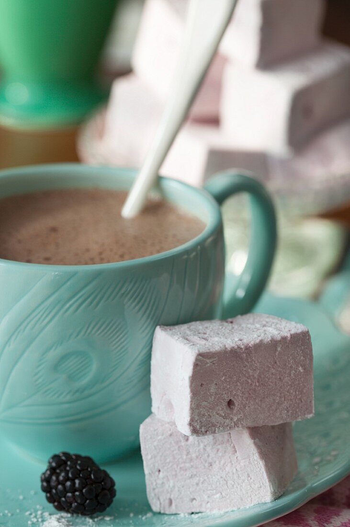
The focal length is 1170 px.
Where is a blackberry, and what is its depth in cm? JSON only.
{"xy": [77, 485], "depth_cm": 38.2}
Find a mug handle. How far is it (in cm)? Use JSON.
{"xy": [258, 243], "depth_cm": 47.4}
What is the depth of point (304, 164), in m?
0.59
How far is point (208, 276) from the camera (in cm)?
41.0
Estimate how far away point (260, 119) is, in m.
0.59
